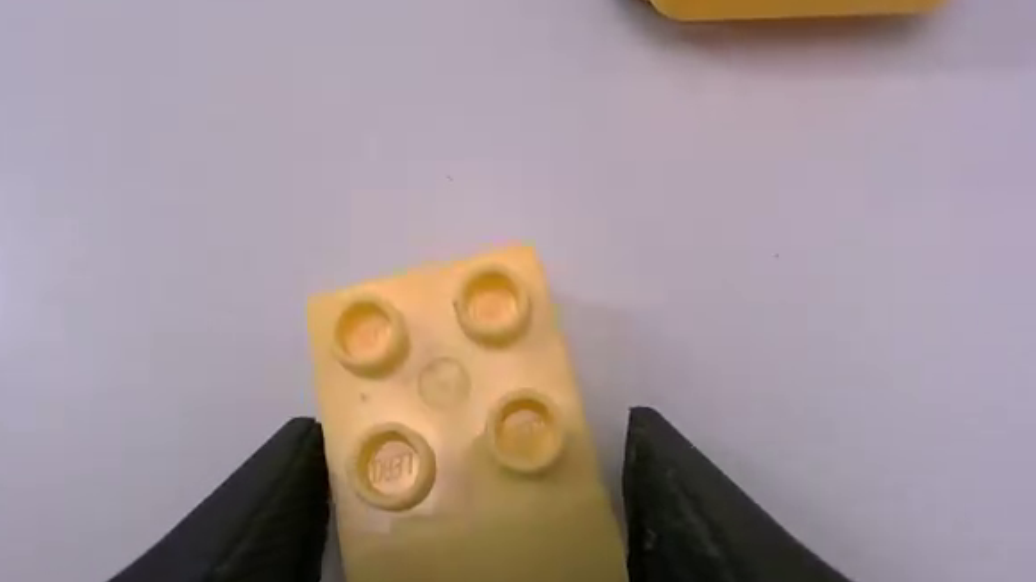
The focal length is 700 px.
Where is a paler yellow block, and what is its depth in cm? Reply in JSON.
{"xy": [474, 509], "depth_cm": 8.0}
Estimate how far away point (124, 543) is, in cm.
10.1
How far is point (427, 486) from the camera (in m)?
0.081
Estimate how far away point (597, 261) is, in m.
0.114
